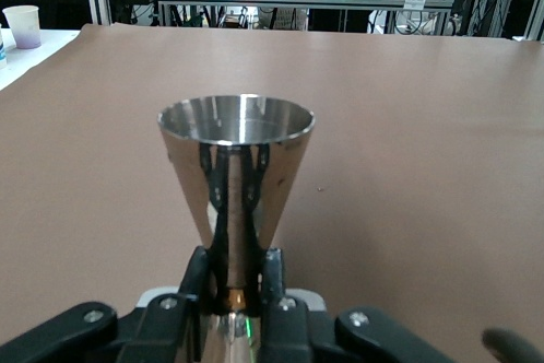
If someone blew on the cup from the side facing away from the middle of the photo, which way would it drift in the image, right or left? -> Right.
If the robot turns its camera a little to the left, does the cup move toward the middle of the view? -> Yes.
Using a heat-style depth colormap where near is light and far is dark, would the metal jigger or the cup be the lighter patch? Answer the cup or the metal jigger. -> The metal jigger.
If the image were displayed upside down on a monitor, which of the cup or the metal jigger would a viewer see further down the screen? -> The cup.
